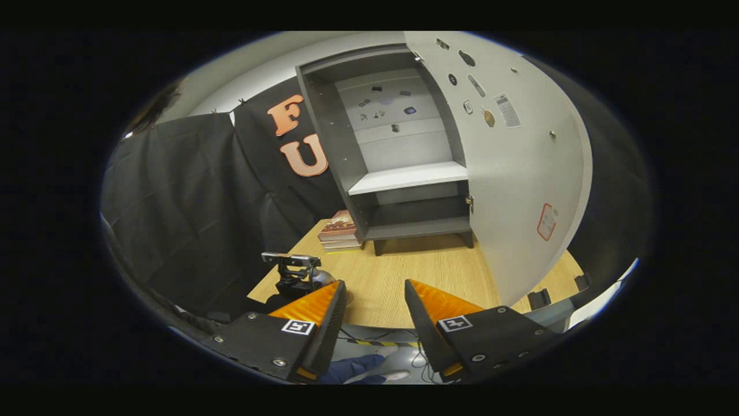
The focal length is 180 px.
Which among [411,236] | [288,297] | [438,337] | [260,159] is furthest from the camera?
[260,159]

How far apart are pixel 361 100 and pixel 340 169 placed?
1.446 feet

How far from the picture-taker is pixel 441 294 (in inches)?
4.39

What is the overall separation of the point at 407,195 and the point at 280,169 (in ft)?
2.769

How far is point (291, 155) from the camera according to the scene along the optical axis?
0.945 meters

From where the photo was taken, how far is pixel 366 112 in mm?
633

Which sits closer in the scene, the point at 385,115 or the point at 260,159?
the point at 385,115

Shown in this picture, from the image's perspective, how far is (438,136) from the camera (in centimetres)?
64.6

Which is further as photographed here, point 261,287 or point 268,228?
point 268,228

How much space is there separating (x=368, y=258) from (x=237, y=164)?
1.142 meters

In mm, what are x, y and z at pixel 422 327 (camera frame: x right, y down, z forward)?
(34, 77, 88)

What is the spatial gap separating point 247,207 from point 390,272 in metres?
1.203

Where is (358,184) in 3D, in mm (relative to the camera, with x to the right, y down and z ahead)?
(-40, -153, 623)

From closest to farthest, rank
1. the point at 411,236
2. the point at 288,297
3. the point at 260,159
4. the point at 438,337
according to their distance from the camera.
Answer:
the point at 438,337, the point at 288,297, the point at 411,236, the point at 260,159

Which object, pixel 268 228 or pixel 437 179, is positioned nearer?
pixel 437 179

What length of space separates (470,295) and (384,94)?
918 millimetres

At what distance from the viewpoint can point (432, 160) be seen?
721 millimetres

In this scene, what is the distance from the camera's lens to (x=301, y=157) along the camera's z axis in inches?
37.56

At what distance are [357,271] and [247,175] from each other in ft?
3.477

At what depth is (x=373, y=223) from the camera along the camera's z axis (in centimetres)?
71.1

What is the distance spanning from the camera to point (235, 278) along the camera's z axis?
3.228 feet

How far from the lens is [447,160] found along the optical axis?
701 millimetres

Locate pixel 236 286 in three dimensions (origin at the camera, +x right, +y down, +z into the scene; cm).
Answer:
(-106.4, 58.2, 95.3)
